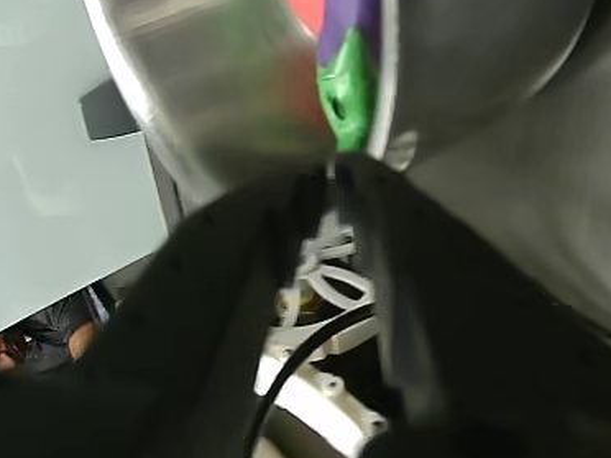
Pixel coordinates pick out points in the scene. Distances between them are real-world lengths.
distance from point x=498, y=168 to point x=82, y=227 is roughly 16.3 inches
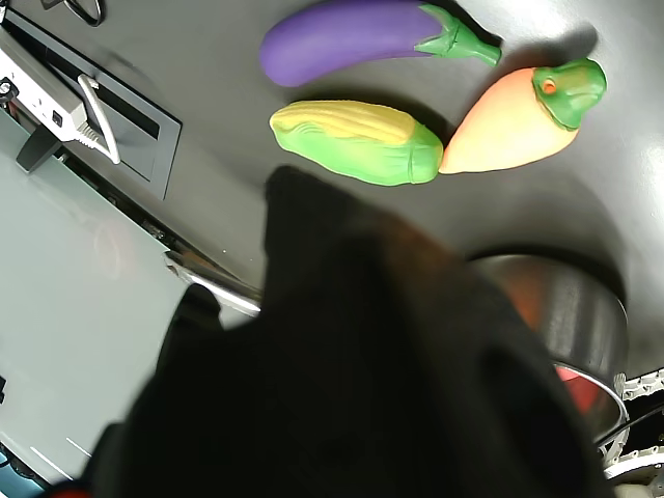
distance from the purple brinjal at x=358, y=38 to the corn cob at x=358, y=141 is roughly 2.6 inches
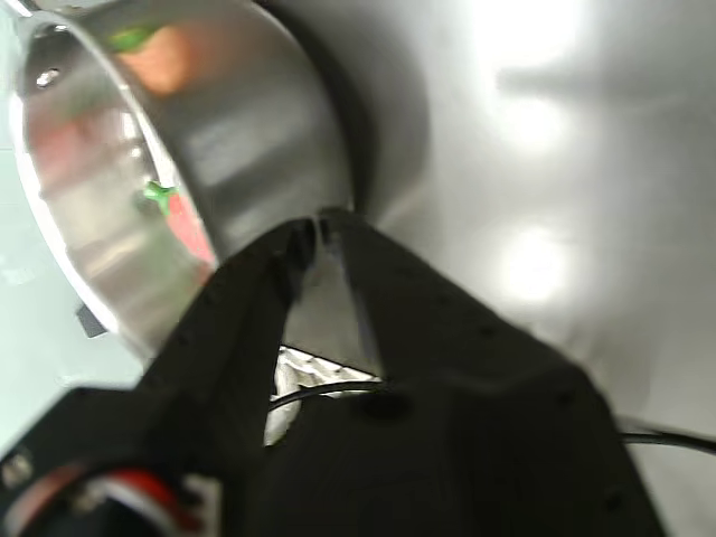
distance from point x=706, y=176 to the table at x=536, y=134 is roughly 2.8 inches
